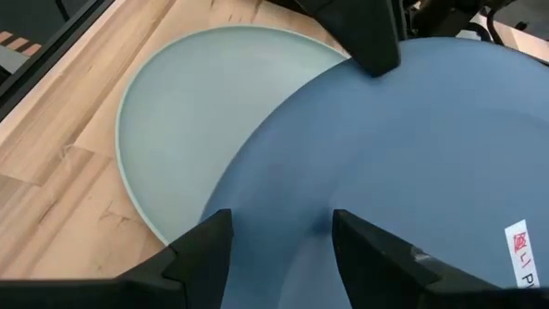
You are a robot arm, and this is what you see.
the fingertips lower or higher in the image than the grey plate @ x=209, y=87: Lower
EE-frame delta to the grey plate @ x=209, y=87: Left: 2.1 inches, up: 1.1 inches, forward: 7.2 inches
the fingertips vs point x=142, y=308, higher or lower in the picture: Higher
